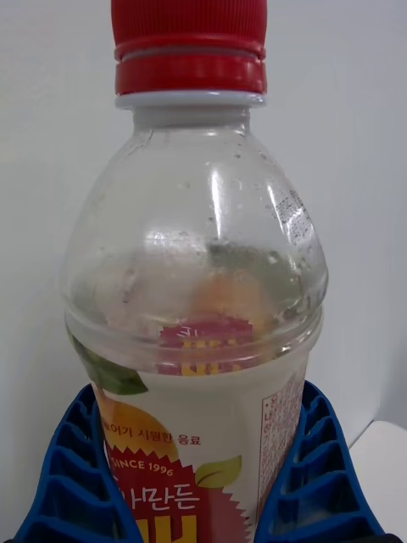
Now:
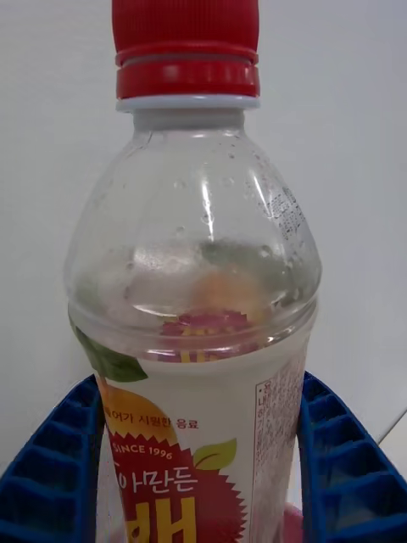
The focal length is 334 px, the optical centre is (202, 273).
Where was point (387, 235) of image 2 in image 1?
[358, 284]
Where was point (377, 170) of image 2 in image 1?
[356, 234]
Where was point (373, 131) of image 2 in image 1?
[356, 206]
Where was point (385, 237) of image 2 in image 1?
[356, 286]
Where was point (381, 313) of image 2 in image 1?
[349, 347]
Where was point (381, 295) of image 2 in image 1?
[349, 332]
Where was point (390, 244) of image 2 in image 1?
[359, 292]
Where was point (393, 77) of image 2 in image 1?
[371, 171]
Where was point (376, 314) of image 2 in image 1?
[344, 347]
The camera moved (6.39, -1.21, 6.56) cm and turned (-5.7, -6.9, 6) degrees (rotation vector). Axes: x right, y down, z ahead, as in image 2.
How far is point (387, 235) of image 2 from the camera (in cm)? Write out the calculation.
In image 1: (358, 284)
Lens distortion: small
Without the rotation = (358, 284) rotated by (5.7, 6.9, -6) degrees = (409, 231)
Shift in x = 409 − 387 = 22 px
Pixels from centre = 409 − 202 = 207 px
Depth = (focal length × move right − pixels from centre × move ahead) / shift = (334 × 6.39 − 207 × 6.56) / 22 = (2134.26 − 1357.92) / 22 = 776.34 / 22 = 35.3 cm
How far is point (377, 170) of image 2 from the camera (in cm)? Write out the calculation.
In image 1: (356, 234)
Lens distortion: small
Without the rotation = (356, 234) rotated by (5.7, 6.9, -6) degrees = (404, 176)
Shift in x = 404 − 377 = 27 px
Pixels from centre = 404 − 202 = 202 px
Depth = (focal length × move right − pixels from centre × move ahead) / shift = (334 × 6.39 − 202 × 6.56) / 27 = (2134.26 − 1325.12) / 27 = 809.14 / 27 = 30.0 cm
